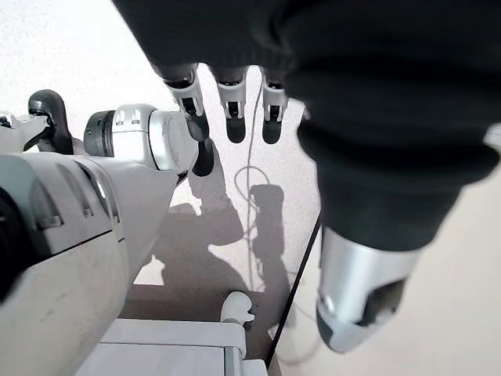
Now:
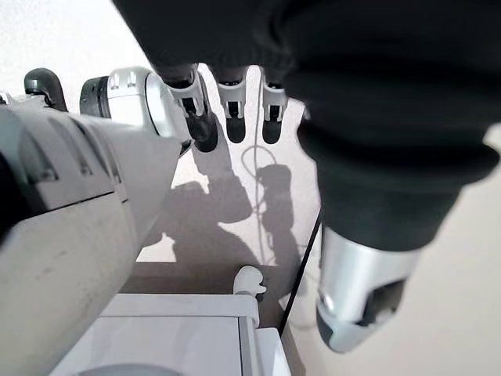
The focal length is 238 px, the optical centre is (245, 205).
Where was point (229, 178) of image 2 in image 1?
[222, 200]
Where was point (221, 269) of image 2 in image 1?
[209, 295]
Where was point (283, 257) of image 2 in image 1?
[273, 284]
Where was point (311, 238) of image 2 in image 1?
[301, 266]
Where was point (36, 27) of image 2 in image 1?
[45, 52]
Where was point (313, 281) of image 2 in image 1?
[302, 312]
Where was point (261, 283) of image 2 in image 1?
[249, 311]
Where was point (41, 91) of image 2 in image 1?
[45, 112]
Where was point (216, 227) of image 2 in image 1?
[206, 251]
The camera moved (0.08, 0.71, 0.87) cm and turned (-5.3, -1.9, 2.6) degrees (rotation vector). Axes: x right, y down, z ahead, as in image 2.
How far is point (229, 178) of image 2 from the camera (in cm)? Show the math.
In image 1: (222, 200)
Lens distortion: small
With the camera's turn undone = (222, 200) rotated by (5.3, 1.9, -2.6) degrees = (229, 179)
Shift in y = 179 - 178 = 1 px, too small to triangulate
Depth ~ 68.8 cm
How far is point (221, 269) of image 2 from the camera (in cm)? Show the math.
In image 1: (209, 295)
Lens distortion: small
With the camera's turn undone = (209, 295) rotated by (5.3, 1.9, -2.6) degrees = (221, 272)
Shift in y = 272 - 269 = 3 px, too small to triangulate
Depth ~ 79.7 cm
